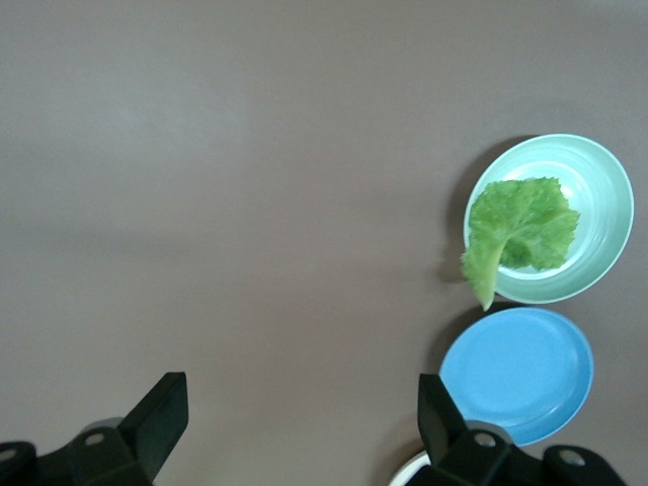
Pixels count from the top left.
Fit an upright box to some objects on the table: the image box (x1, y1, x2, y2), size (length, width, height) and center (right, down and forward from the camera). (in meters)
1. light green bowl: [464, 134, 634, 304], [0.189, 0.185, 0.026], [0.266, -0.029, 0.462] m

